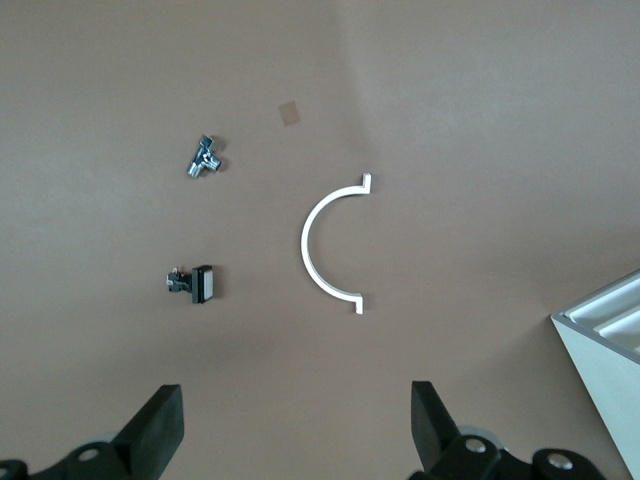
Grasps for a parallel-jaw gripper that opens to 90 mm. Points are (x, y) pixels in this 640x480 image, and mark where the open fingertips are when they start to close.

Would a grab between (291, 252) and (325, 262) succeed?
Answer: Yes

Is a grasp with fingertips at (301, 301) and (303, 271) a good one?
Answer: No

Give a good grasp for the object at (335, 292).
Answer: [[295, 240], [315, 241]]

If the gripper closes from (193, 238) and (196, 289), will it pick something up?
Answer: No

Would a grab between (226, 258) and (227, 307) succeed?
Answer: No

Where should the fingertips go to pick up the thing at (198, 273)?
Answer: [[190, 282], [220, 283]]

